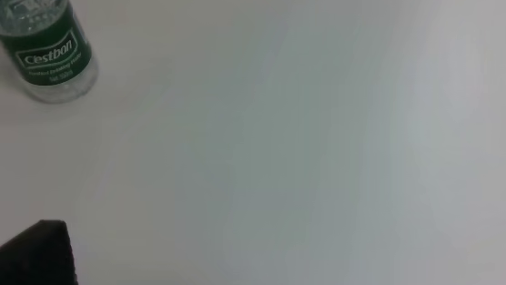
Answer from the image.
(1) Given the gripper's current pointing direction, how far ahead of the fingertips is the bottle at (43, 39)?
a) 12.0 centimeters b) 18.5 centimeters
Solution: b
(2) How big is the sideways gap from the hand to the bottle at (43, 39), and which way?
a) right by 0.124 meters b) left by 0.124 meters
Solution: b
